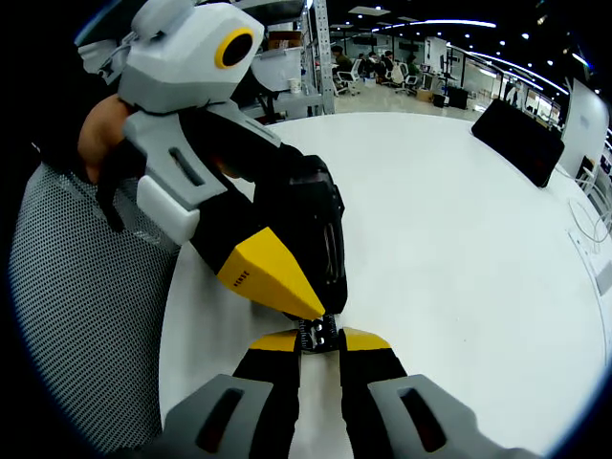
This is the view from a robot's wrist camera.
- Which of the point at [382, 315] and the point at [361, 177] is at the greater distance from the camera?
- the point at [361, 177]
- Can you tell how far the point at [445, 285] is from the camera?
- 0.132 meters from the camera.
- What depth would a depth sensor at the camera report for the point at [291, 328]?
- Roughly 0.129 meters.
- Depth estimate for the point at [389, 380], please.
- 0.054 meters or so.
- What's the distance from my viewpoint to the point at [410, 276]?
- Around 0.142 meters.
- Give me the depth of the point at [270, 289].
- I'd estimate 0.080 meters.
